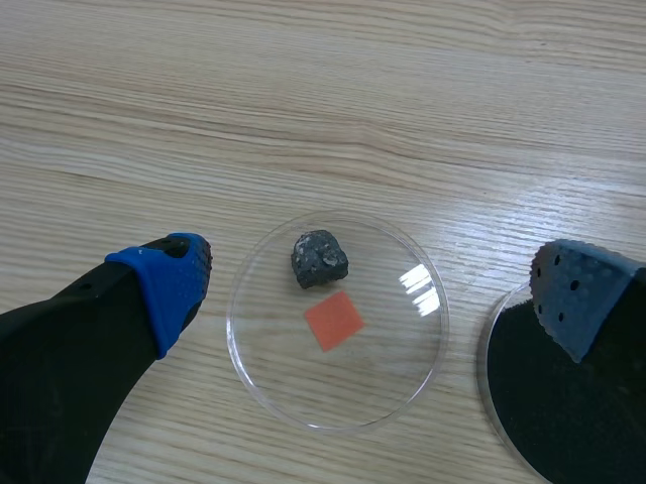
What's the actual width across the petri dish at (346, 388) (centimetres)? ~9 cm
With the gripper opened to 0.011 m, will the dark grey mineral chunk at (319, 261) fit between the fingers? no
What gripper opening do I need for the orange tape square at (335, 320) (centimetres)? ~2 cm
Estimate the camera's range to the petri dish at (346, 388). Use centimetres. ~16 cm
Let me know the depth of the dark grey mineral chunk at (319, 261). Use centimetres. ~17 cm
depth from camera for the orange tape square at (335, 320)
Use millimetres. ~171 mm
